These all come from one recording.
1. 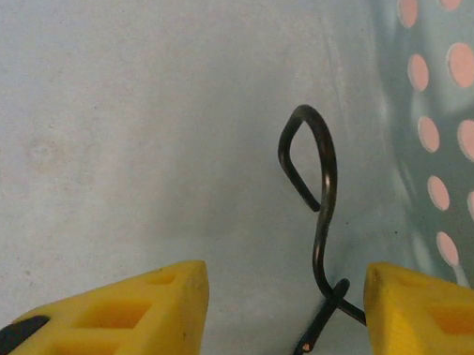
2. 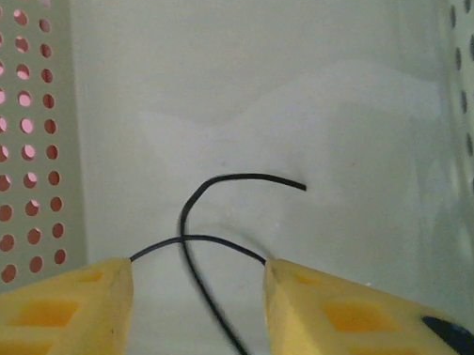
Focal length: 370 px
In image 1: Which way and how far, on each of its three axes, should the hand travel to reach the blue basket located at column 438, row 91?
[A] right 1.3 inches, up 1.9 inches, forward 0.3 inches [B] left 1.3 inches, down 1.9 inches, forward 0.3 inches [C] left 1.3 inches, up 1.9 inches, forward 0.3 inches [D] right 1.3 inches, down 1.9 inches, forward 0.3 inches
A
